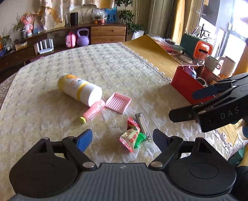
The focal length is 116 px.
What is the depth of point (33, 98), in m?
0.234
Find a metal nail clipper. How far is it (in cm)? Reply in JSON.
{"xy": [143, 125], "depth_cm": 21.1}
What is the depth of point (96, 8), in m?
1.256
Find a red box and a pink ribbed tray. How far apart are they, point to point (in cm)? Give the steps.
Red box: at (184, 86), depth ≈ 28.2 cm
Pink ribbed tray: at (118, 102), depth ≈ 24.8 cm
Difference in the image plane ≈ 18.2 cm
Depth difference = 28.2 − 24.8 = 3.4 cm
Straight-line distance = √(difference in the image plane² + depth difference²) = √(18.2² + 3.4²) = 18.5 cm
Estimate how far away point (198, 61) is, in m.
0.537
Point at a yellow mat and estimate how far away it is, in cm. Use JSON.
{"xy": [155, 52], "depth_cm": 52.6}
